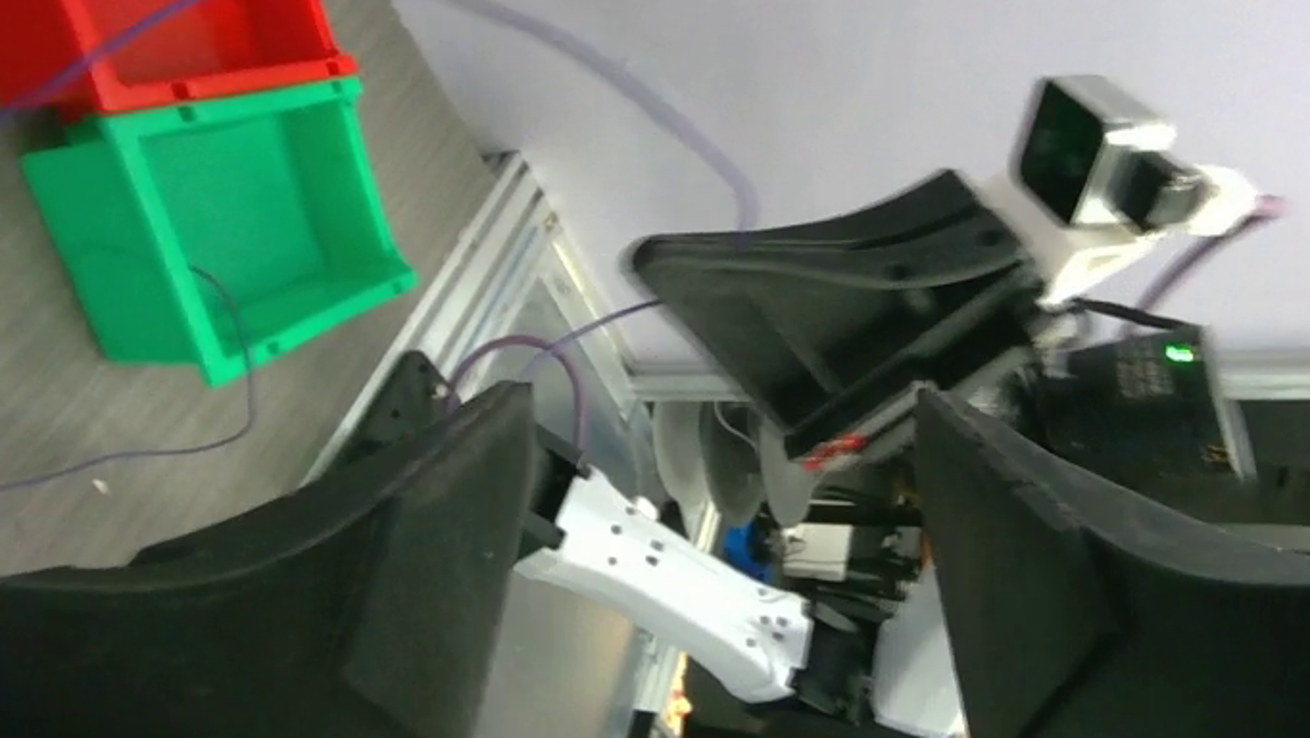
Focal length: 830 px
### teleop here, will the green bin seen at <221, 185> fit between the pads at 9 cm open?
No.

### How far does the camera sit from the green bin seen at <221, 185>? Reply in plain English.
The distance between the lens and the green bin seen at <221, 185> is 45 cm.

